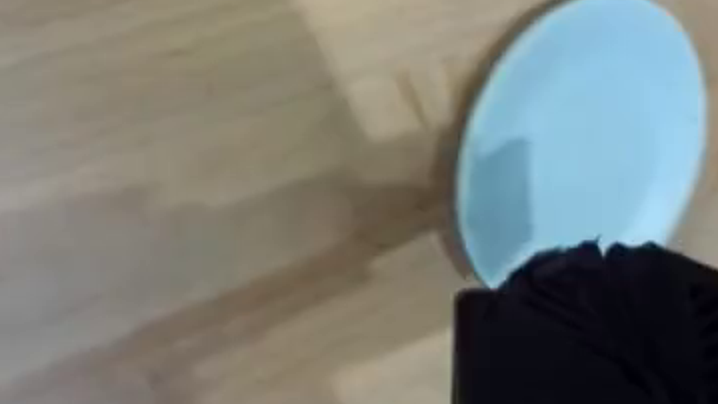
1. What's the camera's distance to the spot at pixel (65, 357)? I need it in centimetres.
roughly 19.0 centimetres
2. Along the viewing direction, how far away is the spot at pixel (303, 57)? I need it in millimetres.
roughly 196 millimetres
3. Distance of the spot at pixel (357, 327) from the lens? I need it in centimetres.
roughly 23.1 centimetres
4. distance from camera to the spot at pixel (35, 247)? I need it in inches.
roughly 7.1 inches
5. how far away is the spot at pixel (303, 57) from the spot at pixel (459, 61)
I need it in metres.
roughly 0.051 metres
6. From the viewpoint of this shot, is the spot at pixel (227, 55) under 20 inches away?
yes
